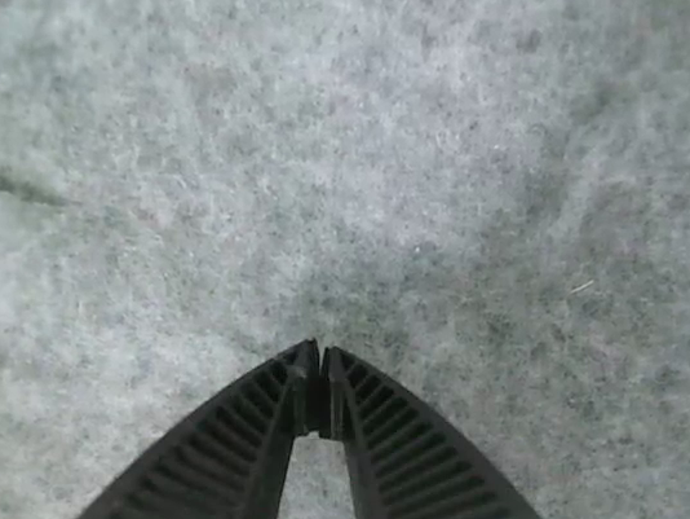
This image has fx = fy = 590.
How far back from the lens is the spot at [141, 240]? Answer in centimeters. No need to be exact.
About 13 cm.
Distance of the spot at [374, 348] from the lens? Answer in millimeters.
128 mm.
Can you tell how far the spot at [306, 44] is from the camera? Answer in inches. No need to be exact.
Close to 5 in.
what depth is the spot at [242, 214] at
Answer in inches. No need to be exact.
I'd say 5 in.
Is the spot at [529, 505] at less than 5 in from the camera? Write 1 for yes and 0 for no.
1
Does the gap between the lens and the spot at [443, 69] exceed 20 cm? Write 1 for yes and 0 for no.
0
